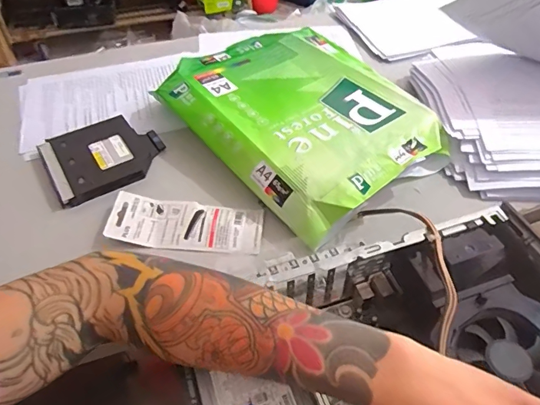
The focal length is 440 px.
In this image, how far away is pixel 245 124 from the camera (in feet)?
1.913

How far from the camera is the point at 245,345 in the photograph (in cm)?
29.9

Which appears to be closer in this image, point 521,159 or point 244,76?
point 521,159

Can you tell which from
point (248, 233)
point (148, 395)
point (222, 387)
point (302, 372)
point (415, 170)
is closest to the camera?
point (302, 372)

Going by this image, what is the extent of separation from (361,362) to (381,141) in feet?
1.070

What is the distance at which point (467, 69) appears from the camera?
737 millimetres

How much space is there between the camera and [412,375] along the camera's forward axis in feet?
0.933

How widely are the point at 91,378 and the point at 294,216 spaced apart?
0.818 metres

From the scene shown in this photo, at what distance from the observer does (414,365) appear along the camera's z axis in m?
0.289

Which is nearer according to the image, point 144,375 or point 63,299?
point 63,299

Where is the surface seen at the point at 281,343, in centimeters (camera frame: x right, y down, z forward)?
(0.8, 9.5, 29.8)

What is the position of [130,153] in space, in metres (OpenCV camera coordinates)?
(-0.200, -0.071, 0.631)

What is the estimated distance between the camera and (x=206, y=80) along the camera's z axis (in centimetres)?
65.8

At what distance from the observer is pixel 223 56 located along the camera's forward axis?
71.1 centimetres

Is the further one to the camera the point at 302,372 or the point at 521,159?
the point at 521,159

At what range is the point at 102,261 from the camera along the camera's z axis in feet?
1.097

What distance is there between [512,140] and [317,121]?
0.263m

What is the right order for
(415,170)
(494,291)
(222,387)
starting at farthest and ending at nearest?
(415,170) > (494,291) > (222,387)

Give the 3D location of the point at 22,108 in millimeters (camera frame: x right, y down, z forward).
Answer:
(-417, -159, 737)

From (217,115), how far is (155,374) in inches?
35.51

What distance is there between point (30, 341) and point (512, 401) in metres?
0.324

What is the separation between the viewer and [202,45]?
0.913 m

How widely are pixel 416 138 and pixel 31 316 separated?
0.458 meters
